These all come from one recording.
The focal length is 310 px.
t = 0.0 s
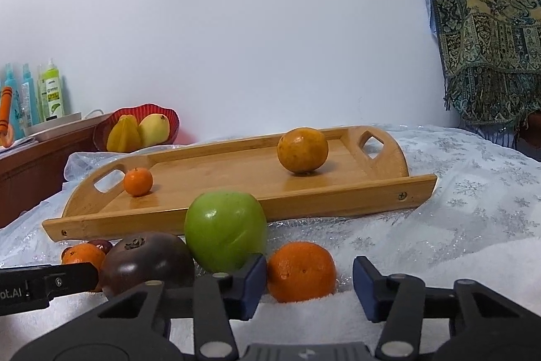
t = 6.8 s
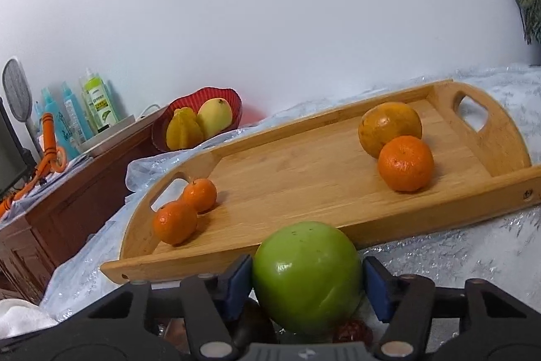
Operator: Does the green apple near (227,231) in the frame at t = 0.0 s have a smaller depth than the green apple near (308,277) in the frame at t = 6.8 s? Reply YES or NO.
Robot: NO.
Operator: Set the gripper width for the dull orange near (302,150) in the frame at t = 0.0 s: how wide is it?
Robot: About 53 millimetres.
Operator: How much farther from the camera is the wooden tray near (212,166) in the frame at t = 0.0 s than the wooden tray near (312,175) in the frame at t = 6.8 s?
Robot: 111 millimetres.
